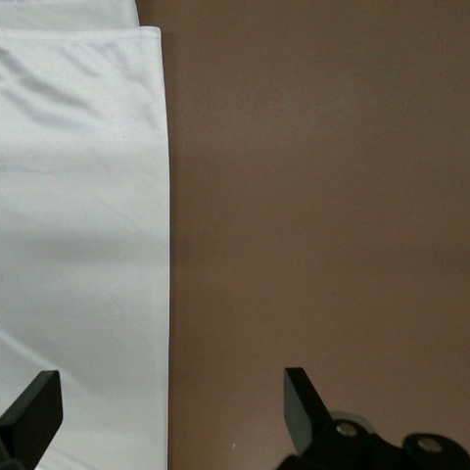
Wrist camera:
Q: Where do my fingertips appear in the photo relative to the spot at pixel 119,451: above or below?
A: The fingertips appear above the spot at pixel 119,451 in the photo.
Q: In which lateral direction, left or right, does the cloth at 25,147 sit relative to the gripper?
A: To bring the tool in line with the cloth at 25,147, nudge it left.
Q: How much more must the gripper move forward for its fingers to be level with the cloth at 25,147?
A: Along where the gripper points, the separation between its tips and the cloth at 25,147 is 272 mm.
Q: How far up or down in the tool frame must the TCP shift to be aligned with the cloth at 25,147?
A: In the end effector's frame, the vertical correction needed to align with the cloth at 25,147 is 128 mm up.
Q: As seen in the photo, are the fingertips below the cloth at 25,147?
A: Yes.
